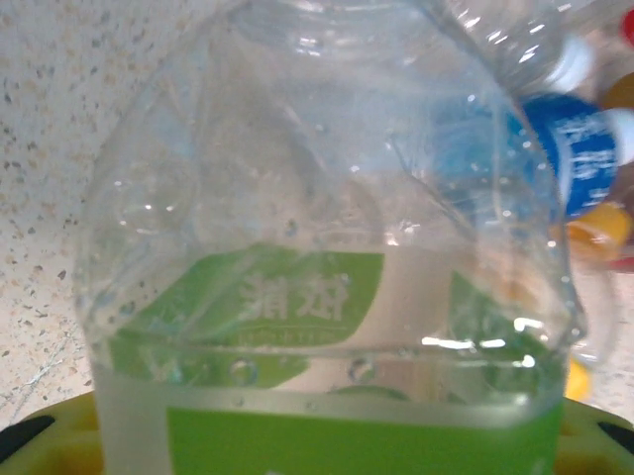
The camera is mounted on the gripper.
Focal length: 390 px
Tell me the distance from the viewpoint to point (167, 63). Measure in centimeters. 16.6
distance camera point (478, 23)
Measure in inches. 8.1
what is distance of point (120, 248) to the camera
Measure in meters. 0.158
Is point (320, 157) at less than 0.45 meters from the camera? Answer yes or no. yes
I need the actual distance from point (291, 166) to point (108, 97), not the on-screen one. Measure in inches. 3.2
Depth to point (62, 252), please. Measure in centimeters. 15.4
